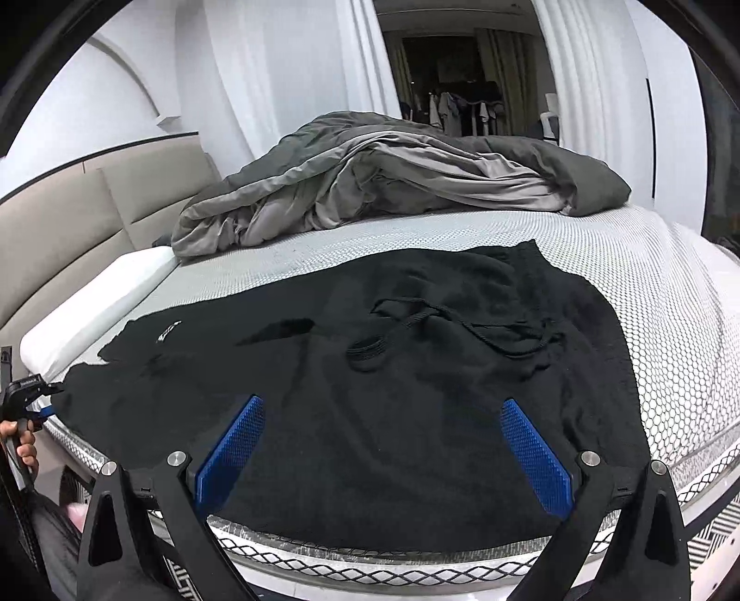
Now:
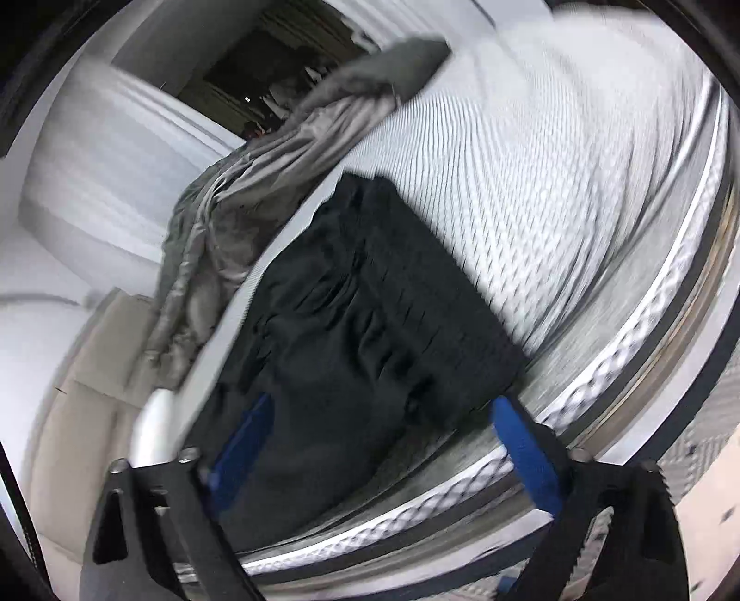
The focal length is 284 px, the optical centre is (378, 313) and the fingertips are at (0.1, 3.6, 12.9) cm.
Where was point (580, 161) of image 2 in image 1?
[707, 384]
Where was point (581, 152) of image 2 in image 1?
[710, 380]
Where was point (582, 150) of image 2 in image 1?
[711, 379]
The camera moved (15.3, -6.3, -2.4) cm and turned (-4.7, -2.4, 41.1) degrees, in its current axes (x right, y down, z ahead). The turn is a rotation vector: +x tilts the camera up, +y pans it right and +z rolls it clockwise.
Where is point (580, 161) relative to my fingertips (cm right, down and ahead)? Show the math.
In image 1: (707, 384)
Lens distortion: too large to triangulate
Depth ≈ 13.5 cm
Right of the camera ≈ 13.8 cm
Down from the camera ≈ -10.3 cm
Offset = (right, down, depth) - fingertips = (13.8, -10.3, 13.5) - (0.1, 3.6, 12.9) = (13.7, -13.9, 0.6) cm
If I closed now, would that point be between the fingertips? no
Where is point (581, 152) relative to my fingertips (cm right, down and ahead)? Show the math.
In image 1: (710, 380)
Lens distortion: too large to triangulate
Depth ≈ 13.5 cm
Right of the camera ≈ 14.1 cm
Down from the camera ≈ -11.2 cm
Offset = (right, down, depth) - fingertips = (14.1, -11.2, 13.5) - (0.1, 3.6, 12.9) = (14.0, -14.8, 0.6) cm
If I closed now, would that point be between the fingertips? no
